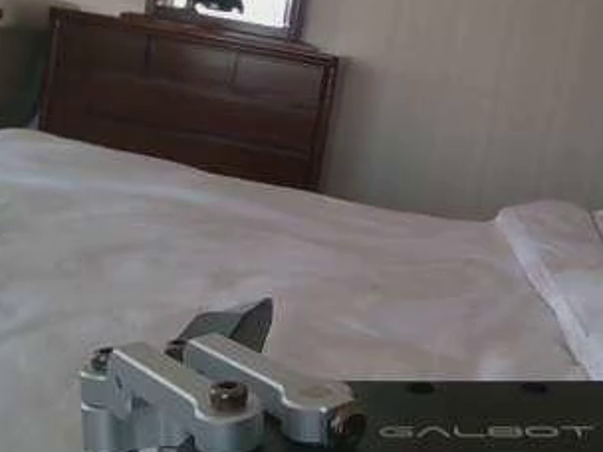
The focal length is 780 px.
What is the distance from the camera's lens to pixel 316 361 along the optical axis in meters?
0.804

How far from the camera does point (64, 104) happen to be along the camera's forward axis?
322.1 centimetres

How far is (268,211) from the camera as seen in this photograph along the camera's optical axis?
140.5cm

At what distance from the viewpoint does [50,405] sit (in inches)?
26.81

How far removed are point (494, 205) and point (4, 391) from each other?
311.0 cm

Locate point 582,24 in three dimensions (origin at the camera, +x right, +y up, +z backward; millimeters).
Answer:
(1284, 922, -3360)

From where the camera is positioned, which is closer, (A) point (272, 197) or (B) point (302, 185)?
(A) point (272, 197)

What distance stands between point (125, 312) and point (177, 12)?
9.481 feet

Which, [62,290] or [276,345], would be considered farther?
[62,290]

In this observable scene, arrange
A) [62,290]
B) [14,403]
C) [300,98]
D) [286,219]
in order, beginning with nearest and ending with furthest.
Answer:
[14,403] → [62,290] → [286,219] → [300,98]

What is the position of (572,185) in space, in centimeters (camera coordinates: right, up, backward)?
(126.9, 18.5, -352.1)

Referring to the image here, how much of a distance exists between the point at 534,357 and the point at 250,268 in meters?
0.391

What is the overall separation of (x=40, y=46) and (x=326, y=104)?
1.234 m

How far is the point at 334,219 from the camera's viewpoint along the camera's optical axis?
1.458 m

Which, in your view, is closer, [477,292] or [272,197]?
[477,292]

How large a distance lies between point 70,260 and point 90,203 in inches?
10.17

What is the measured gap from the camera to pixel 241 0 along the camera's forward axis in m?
3.490

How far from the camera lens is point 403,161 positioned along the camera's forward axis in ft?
11.799

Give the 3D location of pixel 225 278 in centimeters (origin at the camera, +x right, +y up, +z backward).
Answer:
(-9.3, -6.4, -101.3)

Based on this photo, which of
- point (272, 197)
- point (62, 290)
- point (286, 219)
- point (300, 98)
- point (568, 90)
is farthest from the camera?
point (568, 90)

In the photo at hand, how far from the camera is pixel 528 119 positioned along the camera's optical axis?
3.483m

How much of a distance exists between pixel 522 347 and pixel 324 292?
9.84 inches

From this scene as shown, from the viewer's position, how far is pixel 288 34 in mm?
3474
